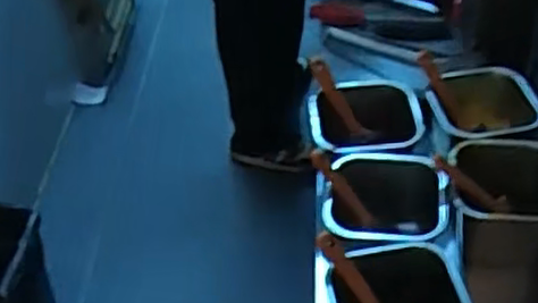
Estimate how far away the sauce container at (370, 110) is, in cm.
96.4
